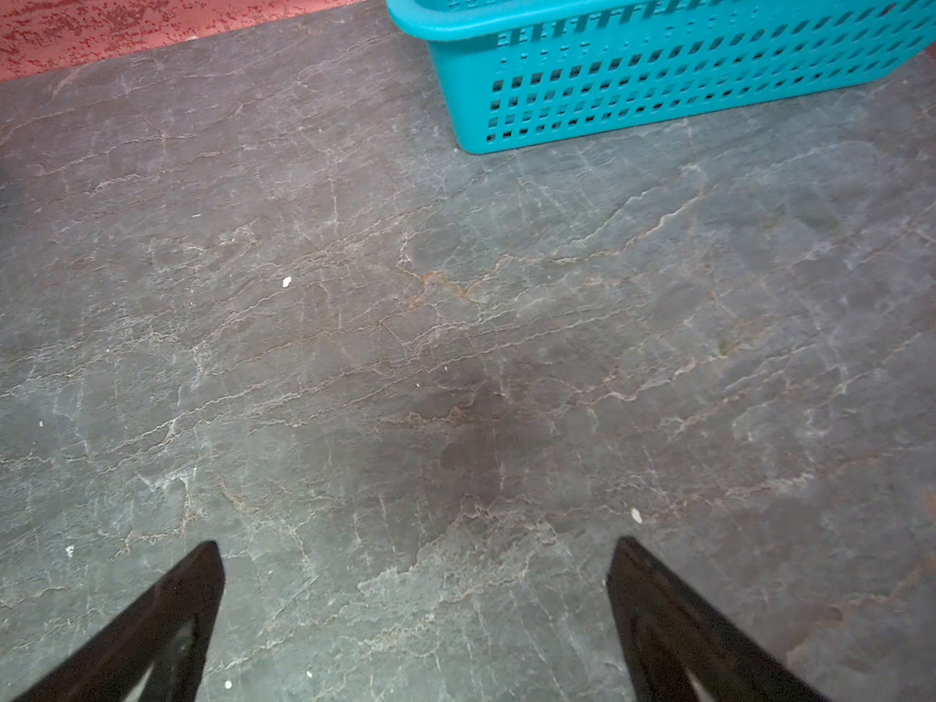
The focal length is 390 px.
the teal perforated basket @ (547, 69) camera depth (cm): 21.3
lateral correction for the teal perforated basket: right
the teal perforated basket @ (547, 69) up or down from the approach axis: up
